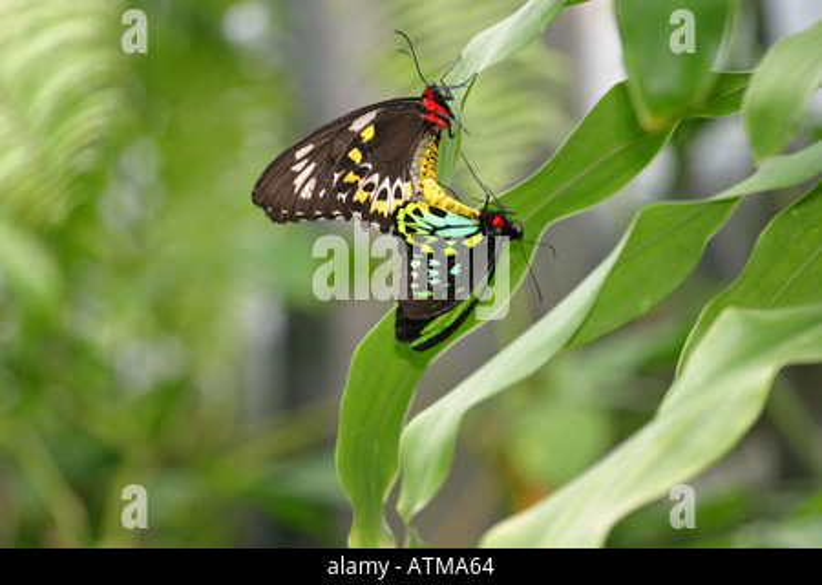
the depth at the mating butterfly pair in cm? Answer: 58.4
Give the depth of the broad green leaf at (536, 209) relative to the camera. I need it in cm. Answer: 60.4
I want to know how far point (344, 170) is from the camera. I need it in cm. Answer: 60.6
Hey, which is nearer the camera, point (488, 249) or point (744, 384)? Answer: point (744, 384)
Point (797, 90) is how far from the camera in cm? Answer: 50.2
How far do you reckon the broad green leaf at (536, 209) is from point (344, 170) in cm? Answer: 9.1
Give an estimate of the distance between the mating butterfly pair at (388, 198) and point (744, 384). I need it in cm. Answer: 19.3
